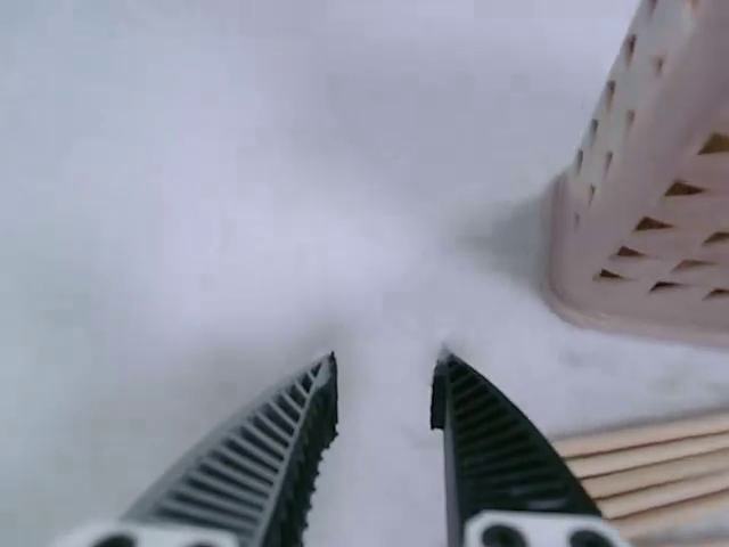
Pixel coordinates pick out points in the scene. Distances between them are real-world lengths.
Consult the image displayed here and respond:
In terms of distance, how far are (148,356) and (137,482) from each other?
0.042 metres

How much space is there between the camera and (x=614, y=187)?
129mm

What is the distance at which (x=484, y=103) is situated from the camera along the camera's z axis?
21.5 cm

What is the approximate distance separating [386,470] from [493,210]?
0.329ft

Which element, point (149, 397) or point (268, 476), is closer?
point (268, 476)

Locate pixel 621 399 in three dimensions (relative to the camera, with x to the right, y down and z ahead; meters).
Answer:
(0.081, 0.039, 0.163)

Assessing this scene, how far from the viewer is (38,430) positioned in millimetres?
175

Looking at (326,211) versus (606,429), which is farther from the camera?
(326,211)

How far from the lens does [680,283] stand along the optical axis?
149 mm

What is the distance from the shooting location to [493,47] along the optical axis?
9.01 inches

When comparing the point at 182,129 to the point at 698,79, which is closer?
the point at 698,79

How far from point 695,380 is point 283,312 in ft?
0.449

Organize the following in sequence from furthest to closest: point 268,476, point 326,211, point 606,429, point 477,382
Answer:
point 326,211, point 606,429, point 477,382, point 268,476

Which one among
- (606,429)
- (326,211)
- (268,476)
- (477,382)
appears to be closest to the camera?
(268,476)

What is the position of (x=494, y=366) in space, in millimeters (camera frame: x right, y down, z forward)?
(43, 30, 170)

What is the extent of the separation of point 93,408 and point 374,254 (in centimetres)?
11.1

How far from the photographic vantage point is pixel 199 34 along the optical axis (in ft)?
0.821

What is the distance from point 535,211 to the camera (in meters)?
0.192

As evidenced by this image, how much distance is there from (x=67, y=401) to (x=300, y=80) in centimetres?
15.9

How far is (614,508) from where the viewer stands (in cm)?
15.0

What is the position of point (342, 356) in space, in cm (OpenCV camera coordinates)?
(-0.7, 2.8, 17.6)

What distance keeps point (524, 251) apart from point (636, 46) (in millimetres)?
78

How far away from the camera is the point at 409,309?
7.12 inches
